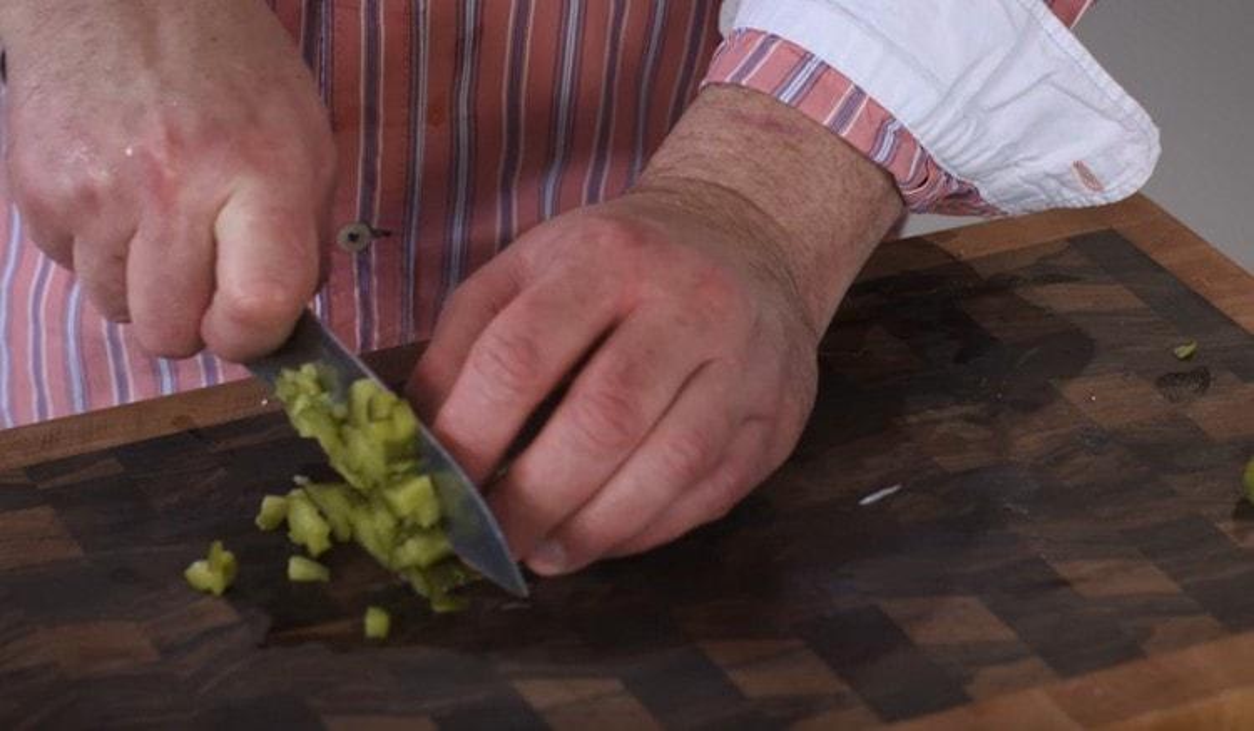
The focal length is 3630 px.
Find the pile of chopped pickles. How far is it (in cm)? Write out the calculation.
Position in the image: (358, 500)
Endpoints: (291, 370), (435, 611)
Size in pixels = sqrt((435 - 291)**2 + (611 - 370)**2) = 281 px
Physical size ~ 11.0 cm
Depth = focal length * physical size / size in pixels = 3630 * 11.0 / 281 = 142.1 cm
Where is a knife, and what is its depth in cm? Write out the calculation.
Position in the image: (435, 457)
Endpoints: (295, 330), (525, 594)
Size in pixels = sqrt((525 - 295)**2 + (594 - 330)**2) = 350 px
Physical size ~ 13.5 cm
Depth = focal length * physical size / size in pixels = 3630 * 13.5 / 350 = 140.0 cm
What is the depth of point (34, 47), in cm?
143.5
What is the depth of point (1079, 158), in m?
1.606
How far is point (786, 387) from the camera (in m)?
1.446
